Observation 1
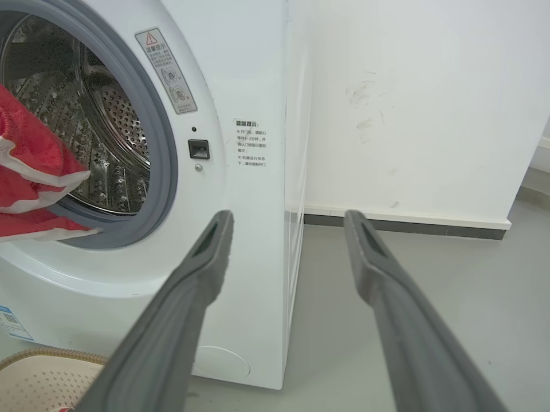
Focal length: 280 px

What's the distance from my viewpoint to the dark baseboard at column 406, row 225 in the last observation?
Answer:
94.9 cm
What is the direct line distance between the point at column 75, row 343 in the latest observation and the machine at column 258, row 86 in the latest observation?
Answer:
62.5 cm
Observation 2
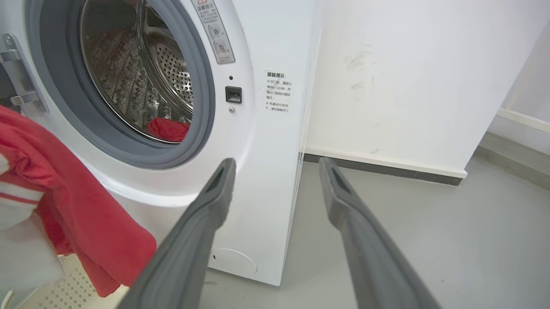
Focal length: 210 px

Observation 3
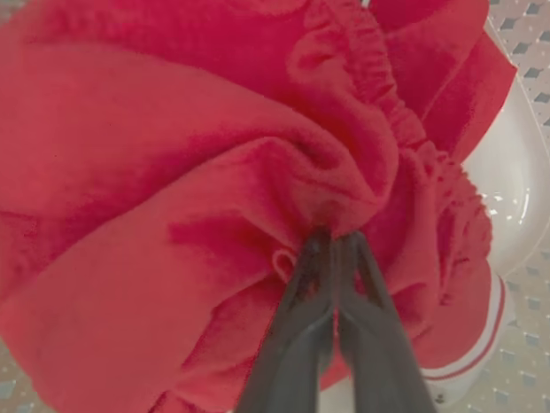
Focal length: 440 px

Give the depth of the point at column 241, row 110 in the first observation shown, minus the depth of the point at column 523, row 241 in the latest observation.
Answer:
4.8 cm
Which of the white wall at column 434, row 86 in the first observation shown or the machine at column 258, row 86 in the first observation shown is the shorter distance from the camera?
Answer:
The machine
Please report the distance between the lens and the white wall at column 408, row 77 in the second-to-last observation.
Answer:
73.0 cm
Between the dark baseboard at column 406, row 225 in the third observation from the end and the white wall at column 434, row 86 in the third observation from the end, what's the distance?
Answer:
44.4 cm
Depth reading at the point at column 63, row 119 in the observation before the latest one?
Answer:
40.4 cm
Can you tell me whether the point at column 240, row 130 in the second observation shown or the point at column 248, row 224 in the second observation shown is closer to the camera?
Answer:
The point at column 240, row 130 in the second observation shown
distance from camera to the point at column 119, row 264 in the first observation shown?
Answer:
44.4 cm
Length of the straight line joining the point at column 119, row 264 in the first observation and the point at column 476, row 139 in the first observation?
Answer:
92.6 cm
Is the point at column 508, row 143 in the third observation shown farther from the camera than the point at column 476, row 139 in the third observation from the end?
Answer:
No
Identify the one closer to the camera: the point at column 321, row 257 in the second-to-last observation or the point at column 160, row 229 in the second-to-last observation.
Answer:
The point at column 160, row 229 in the second-to-last observation
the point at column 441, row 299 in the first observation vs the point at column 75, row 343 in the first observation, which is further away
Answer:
The point at column 441, row 299 in the first observation
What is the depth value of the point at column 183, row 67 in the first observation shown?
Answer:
27.7 cm
